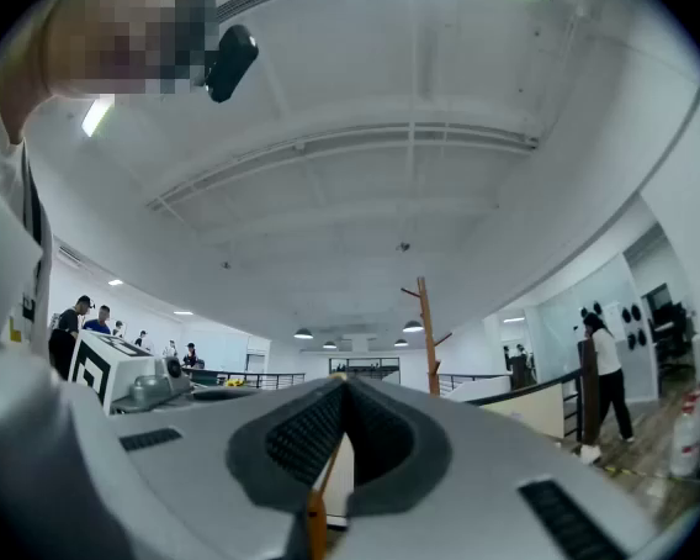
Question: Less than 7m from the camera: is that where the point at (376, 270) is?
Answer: Yes.

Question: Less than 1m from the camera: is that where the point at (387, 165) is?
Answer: No.

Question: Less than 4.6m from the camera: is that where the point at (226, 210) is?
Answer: Yes.

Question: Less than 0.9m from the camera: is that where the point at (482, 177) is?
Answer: No.

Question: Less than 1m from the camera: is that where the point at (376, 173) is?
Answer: No.

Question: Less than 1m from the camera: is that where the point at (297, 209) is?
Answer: No.

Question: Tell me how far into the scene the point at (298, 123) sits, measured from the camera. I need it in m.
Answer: About 1.53m.

